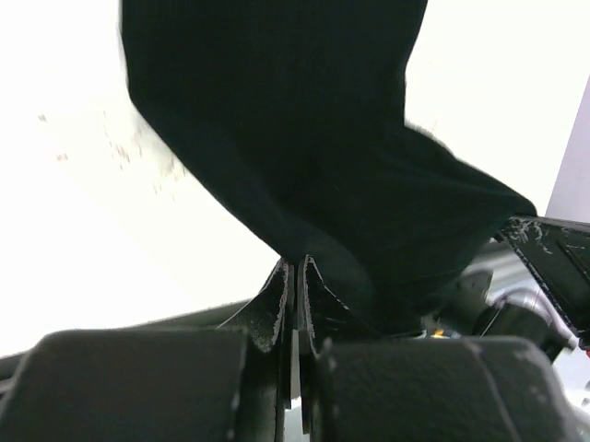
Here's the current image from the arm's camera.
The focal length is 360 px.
Looking at this photo, what's the depth of the spot at x=230, y=24?
A: 24.4 cm
B: 38.1 cm
A

Please estimate how far the spot at x=230, y=24 lies from the black cloth at pixel x=304, y=139.
A: 3.8 cm
B: 6.2 cm
C: 10.2 cm
D: 2.4 cm
C

Looking at this photo, what's the depth of the black cloth at pixel x=304, y=139?
A: 30.2 cm
B: 16.6 cm
A

How far away from the viewer does the spot at x=151, y=270 sit?
A: 28.7 cm
B: 16.8 cm
C: 83.2 cm
D: 48.9 cm
A

is the spot at x=139, y=301 further away than 13 cm from cam
A: No
B: Yes
B

Which has the larger depth value, the spot at x=208, y=210 or the spot at x=445, y=89?
A: the spot at x=208, y=210
B: the spot at x=445, y=89
B

How far does the camera sit from the spot at x=94, y=317?
A: 27.5 cm
B: 59.7 cm
A

